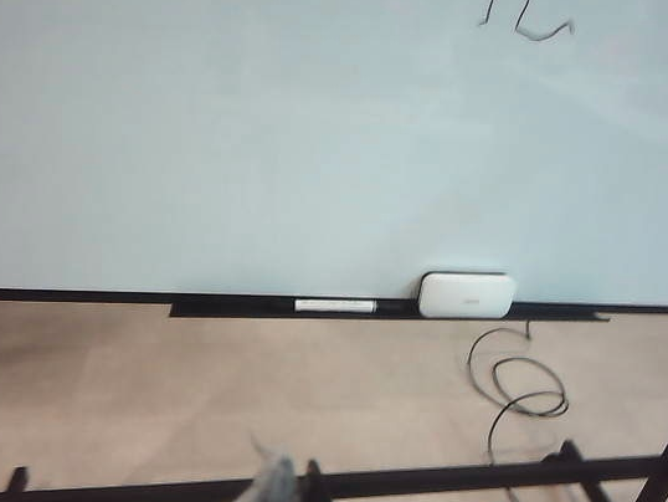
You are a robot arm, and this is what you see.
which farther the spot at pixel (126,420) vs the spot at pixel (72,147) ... The spot at pixel (126,420).
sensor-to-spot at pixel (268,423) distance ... 58.4 inches.
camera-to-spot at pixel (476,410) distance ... 62.8 inches.
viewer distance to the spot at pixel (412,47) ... 24.0 inches.
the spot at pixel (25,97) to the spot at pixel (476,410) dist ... 54.5 inches.
